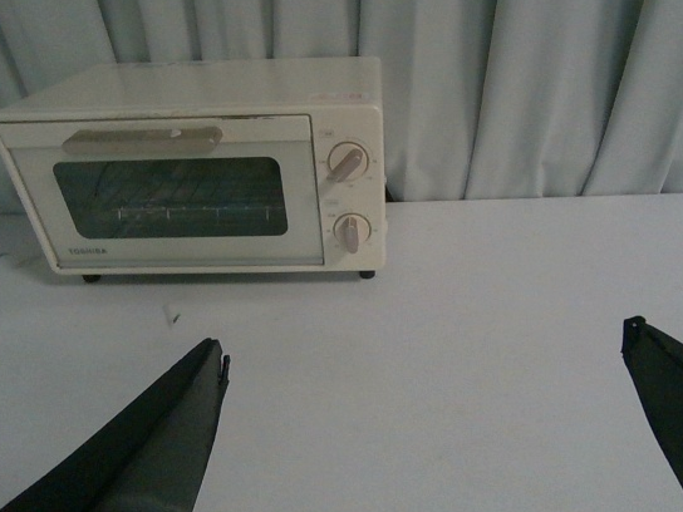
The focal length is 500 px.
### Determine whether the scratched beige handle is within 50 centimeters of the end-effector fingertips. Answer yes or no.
Yes

